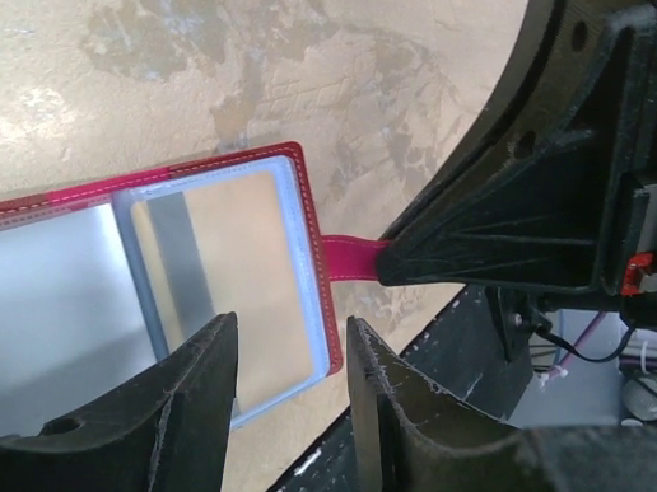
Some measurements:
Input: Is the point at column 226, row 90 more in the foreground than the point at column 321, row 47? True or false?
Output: True
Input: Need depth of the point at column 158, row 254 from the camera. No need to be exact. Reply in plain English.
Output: I'd estimate 0.16 meters.
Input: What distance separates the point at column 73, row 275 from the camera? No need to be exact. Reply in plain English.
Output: It's about 0.15 meters away.
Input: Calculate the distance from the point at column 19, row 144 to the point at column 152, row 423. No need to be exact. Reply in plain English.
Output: They're about 0.11 meters apart.
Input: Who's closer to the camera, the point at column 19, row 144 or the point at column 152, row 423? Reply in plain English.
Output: The point at column 152, row 423, by the look of it.
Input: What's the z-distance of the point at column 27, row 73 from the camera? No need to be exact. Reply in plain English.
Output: 0.14 meters or so.
